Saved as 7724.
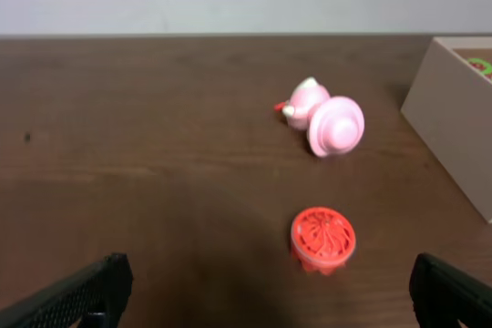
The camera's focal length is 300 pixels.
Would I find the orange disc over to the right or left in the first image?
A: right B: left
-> A
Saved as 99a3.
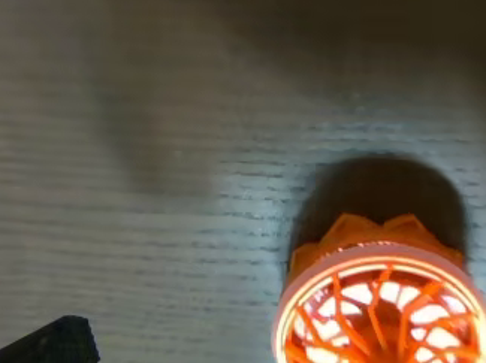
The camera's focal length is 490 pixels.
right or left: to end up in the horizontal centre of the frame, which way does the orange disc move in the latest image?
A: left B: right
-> A
